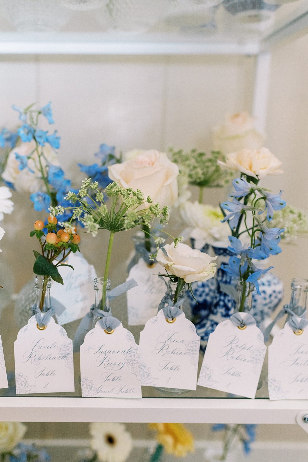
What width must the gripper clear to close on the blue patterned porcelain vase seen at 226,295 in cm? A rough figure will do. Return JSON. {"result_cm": 11}
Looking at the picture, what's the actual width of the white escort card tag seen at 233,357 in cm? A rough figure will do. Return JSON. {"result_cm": 6}
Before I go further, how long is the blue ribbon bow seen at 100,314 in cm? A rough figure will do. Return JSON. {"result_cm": 10}
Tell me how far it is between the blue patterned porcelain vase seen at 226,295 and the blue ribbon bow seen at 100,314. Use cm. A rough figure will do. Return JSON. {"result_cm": 16}
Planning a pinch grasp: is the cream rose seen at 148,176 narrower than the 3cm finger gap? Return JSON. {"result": false}
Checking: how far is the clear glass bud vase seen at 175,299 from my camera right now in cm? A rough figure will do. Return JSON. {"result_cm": 57}
